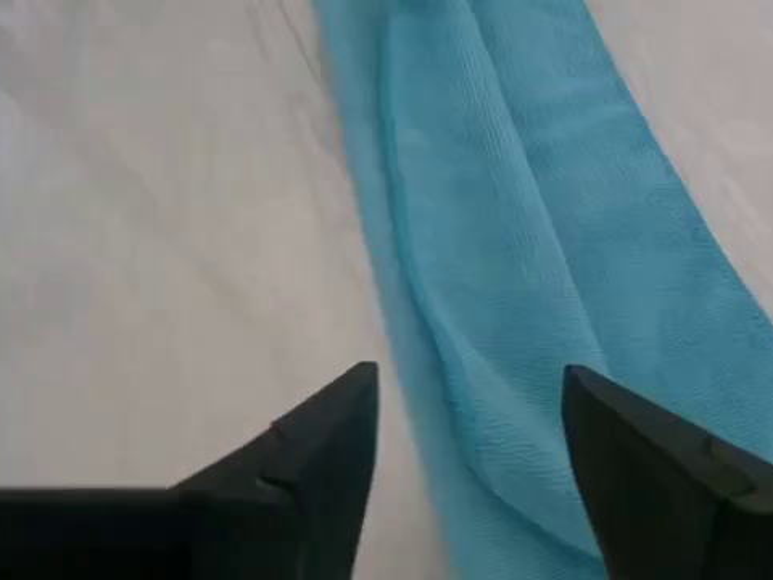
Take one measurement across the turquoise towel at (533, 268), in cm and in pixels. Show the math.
True size ≈ 14.1 cm
Edges: (384, 308), (705, 224)
Apparent size = √((705 - 384)² + (308 - 224)²) = 332 px
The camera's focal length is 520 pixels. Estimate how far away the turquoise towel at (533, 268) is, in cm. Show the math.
Distance from the camera = focal length · true size / apparent size = 520 · 14.1 / 332 = 22.1 cm
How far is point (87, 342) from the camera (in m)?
0.227
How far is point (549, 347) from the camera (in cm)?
20.5
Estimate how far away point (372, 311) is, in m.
0.221
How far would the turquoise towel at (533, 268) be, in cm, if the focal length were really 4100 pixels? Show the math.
Distance from the camera = focal length · true size / apparent size = 4100 · 14.1 / 332 = 174.1 cm
